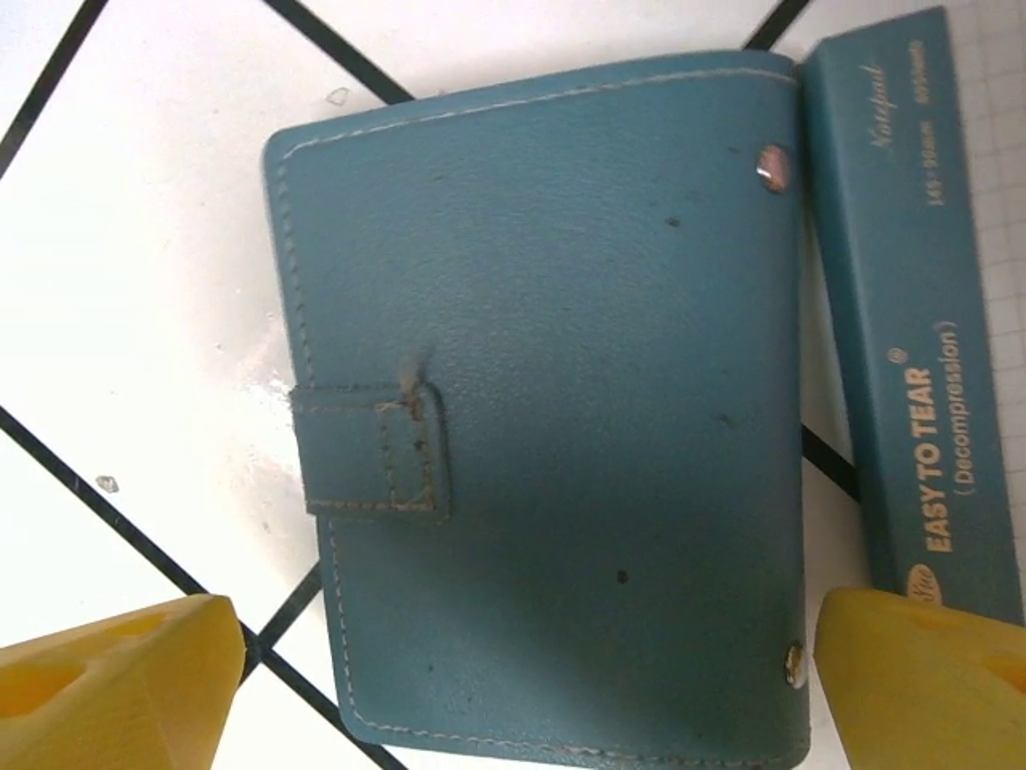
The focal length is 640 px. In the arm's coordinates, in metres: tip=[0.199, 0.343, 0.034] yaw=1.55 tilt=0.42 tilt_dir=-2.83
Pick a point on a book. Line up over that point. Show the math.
Book: at (892, 201)
Going straight down, the gripper lands at: (528, 618)
Error right in the picture ~ 0.053 m
Error up in the picture ~ 0.061 m
Picture right, in the arm's axes = (cos(yaw), sin(yaw)) = (cos(1.55), sin(1.55)) = (0.021, 1.000)
Picture up, in the arm's axes = (-sin(yaw), cos(yaw)) = (-1.000, 0.021)
Move = error right * picture right + error up * picture up = 0.053 * (0.021, 1.000) + 0.061 * (-1.000, 0.021) = (-0.060, 0.054) m
New position = tip + move = (0.199, 0.343) + (-0.060, 0.054) = (0.139, 0.397) m
Length of the move = sqrt((-0.060)**2 + 0.054**2) = 0.081 m
Lined up to begin with (within 0.02 m)? 0.081 >= 0.02, so no
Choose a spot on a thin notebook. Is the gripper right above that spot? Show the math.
Thin notebook: at (539, 273)
Going straight down, the gripper lands at: (528, 618)
Error right in the picture ~ 0.003 m
Error up in the picture ~ 0.051 m
Picture right, in the arm's axes = (cos(yaw), sin(yaw)) = (cos(1.55), sin(1.55)) = (0.021, 1.000)
Picture up, in the arm's axes = (-sin(yaw), cos(yaw)) = (-1.000, 0.021)
Move = error right * picture right + error up * picture up = 0.003 * (0.021, 1.000) + 0.051 * (-1.000, 0.021) = (-0.051, 0.004) m
New position = tip + move = (0.199, 0.343) + (-0.051, 0.004) = (0.148, 0.347) m
Length of the move = sqrt((-0.051)**2 + 0.004**2) = 0.051 m
Lined up (within 0.02 m)? 0.051 >= 0.02, so no
